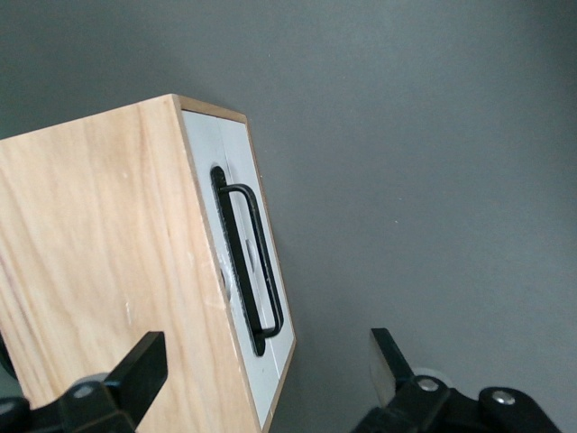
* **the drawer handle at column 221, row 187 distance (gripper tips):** 8 inches.
